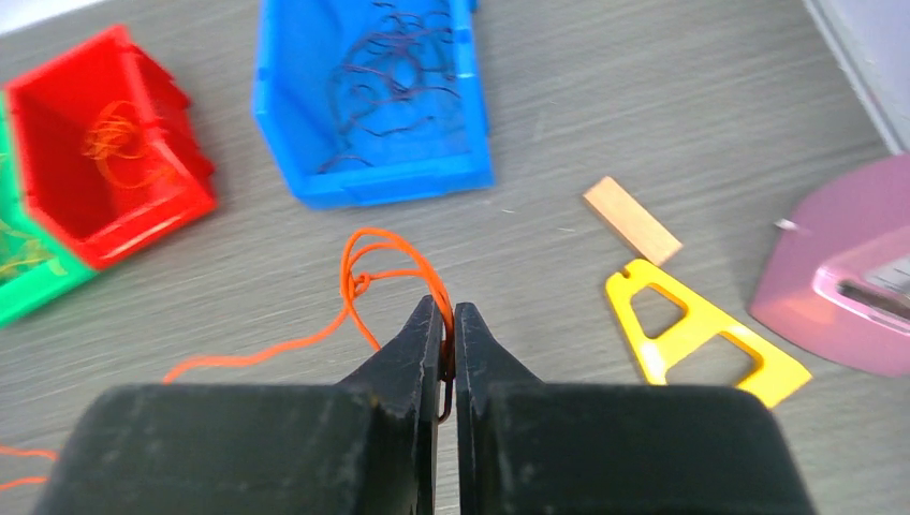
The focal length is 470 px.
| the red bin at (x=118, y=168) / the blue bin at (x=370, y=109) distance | 0.26 meters |
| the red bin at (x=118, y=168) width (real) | 0.16 meters |
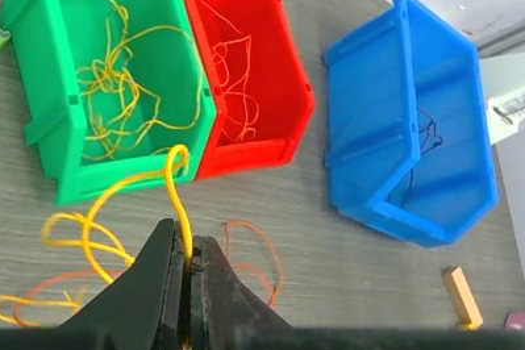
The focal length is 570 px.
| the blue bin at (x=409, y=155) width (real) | 0.18 meters |
